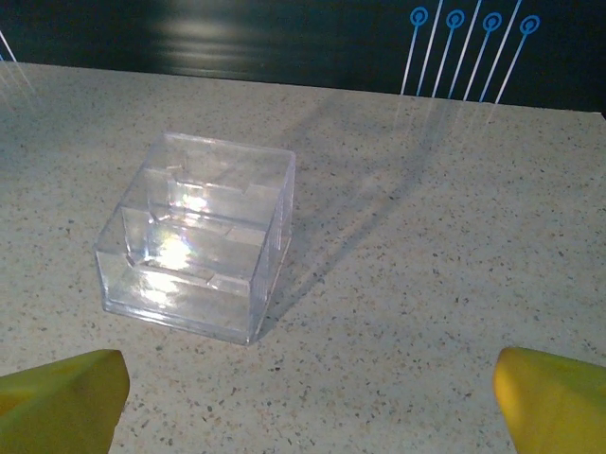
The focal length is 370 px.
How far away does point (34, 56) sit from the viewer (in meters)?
0.475

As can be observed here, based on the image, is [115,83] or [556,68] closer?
[556,68]

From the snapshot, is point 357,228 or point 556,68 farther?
point 556,68

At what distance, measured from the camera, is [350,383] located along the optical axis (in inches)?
8.49

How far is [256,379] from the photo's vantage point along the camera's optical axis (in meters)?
0.216

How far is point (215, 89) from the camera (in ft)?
1.442

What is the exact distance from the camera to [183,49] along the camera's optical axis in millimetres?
442

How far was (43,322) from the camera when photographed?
0.237 m

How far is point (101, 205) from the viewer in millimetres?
308

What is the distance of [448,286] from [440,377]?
68 mm

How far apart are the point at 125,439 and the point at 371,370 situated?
0.140 m

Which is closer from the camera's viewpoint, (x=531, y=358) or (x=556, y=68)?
(x=531, y=358)

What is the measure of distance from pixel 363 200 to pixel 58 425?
0.274 meters

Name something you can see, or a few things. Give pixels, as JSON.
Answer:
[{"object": "clear plastic box", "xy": [200, 232]}]

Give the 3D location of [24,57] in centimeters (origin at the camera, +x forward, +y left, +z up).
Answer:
(47.8, 36.5, 22.6)

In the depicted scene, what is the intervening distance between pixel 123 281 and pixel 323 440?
0.150 m

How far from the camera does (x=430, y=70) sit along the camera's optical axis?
0.417 metres

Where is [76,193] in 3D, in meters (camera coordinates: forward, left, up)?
(0.318, 0.197, 0.032)
